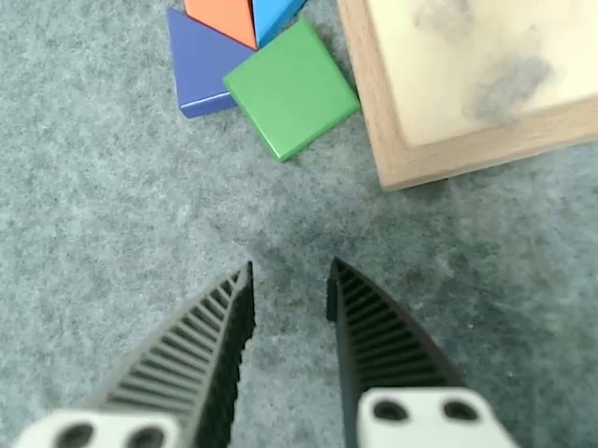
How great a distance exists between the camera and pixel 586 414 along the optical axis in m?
0.12

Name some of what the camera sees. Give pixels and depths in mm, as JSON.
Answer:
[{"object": "green square", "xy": [291, 89], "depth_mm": 143}]

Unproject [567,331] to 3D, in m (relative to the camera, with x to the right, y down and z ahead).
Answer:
(0.079, 0.030, 0.124)

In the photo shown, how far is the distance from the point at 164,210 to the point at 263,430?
0.09 m

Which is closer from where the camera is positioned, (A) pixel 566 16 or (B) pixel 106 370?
(A) pixel 566 16

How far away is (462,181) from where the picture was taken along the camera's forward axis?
5.39 inches

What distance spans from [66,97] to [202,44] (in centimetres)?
6.6

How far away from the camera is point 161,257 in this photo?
0.16 m

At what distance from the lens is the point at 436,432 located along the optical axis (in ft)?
0.22

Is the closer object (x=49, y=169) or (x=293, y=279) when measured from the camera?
(x=293, y=279)

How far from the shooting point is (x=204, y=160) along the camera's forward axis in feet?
0.53

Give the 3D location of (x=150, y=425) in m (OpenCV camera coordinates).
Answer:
(-0.024, 0.032, 0.069)

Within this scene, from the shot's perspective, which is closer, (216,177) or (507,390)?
(507,390)

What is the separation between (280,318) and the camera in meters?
0.14

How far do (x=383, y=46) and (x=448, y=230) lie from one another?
0.07 m

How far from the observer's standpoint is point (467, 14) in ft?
0.46

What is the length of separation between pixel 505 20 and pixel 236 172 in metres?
0.10

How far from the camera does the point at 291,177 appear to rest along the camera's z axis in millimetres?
150
